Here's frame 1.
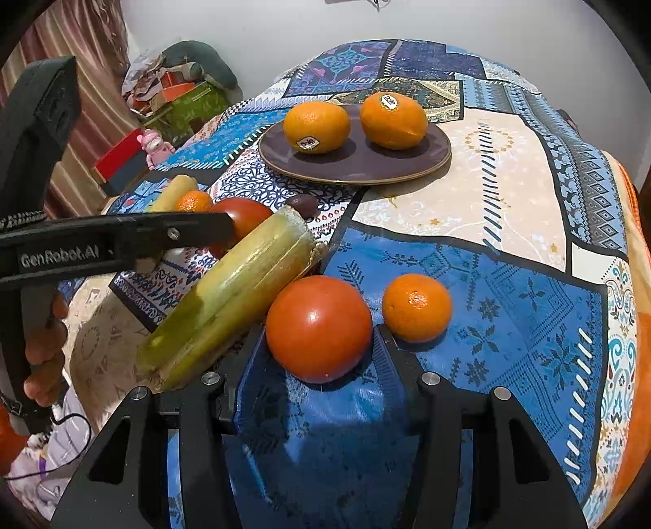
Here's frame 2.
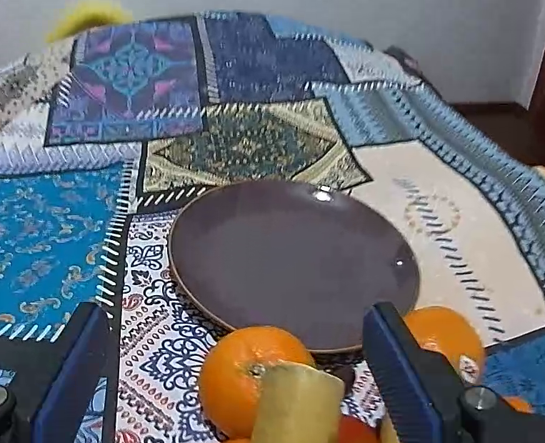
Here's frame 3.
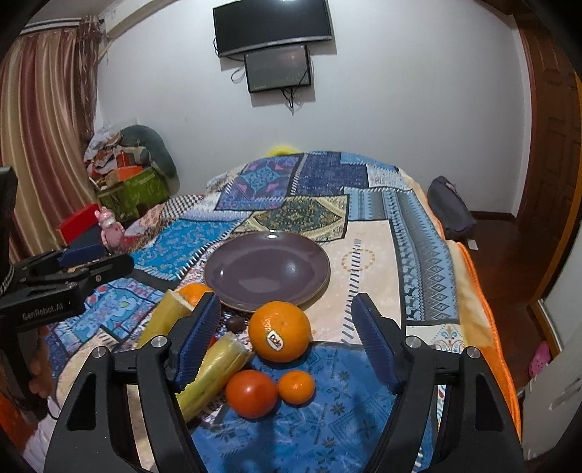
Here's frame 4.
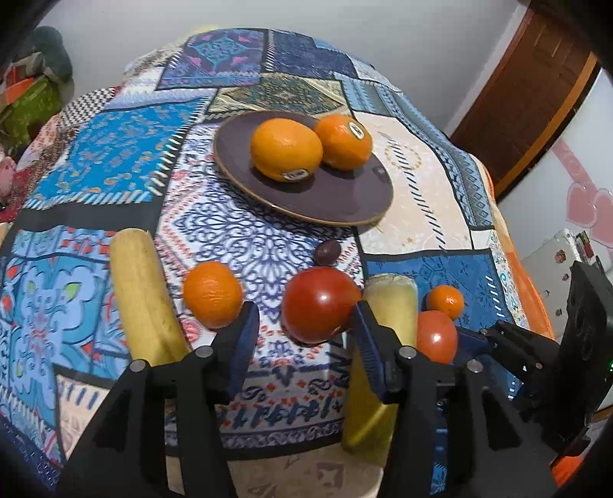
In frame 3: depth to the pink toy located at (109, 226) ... 33 in
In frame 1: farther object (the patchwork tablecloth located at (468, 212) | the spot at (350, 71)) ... The spot at (350, 71)
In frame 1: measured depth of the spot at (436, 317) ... 4 in
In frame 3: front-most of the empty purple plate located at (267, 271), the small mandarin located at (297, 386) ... The small mandarin
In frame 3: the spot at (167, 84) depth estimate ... 48 in
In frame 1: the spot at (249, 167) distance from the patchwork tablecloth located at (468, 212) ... 8 in
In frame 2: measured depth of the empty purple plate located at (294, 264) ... 13 in
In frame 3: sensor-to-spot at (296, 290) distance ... 12 in
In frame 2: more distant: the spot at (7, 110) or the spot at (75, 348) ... The spot at (7, 110)
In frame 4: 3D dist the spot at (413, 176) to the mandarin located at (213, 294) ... 11 in
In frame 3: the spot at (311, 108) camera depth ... 49 in
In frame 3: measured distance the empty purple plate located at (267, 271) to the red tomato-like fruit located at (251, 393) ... 8 in
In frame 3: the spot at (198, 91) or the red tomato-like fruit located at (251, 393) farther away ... The spot at (198, 91)
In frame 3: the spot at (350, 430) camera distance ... 6 in
